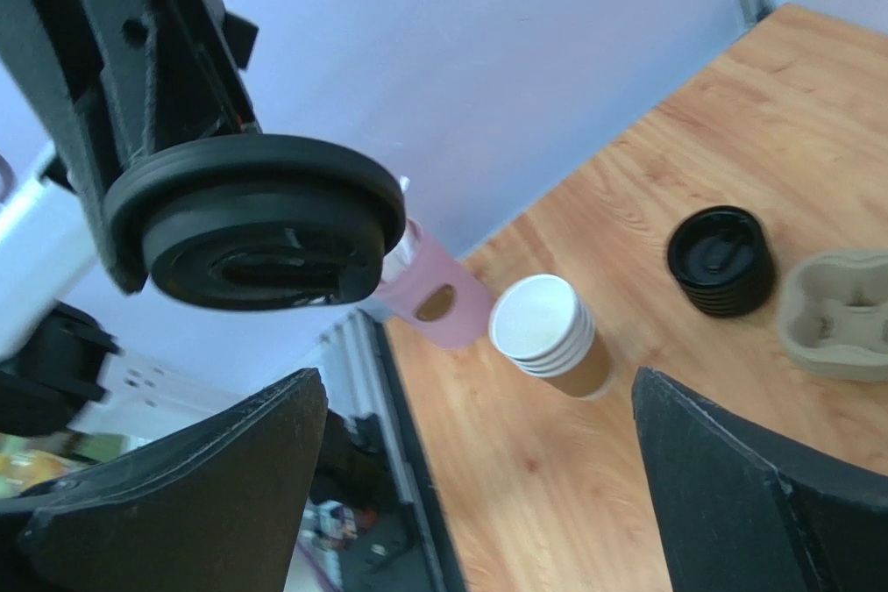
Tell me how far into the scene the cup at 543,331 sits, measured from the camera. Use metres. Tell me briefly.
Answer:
About 0.512 metres.
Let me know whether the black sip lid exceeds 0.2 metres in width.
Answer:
no
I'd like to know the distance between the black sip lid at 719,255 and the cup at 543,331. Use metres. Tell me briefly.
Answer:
approx 0.177 metres
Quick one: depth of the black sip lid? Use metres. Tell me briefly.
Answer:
Approximately 0.519 metres.
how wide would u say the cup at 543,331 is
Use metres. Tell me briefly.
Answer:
Just about 0.083 metres.
